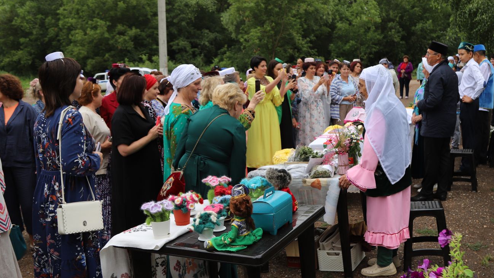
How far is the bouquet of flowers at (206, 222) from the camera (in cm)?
314.5
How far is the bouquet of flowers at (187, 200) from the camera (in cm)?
341.2
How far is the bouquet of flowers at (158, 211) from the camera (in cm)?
325.2
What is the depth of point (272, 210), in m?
3.262
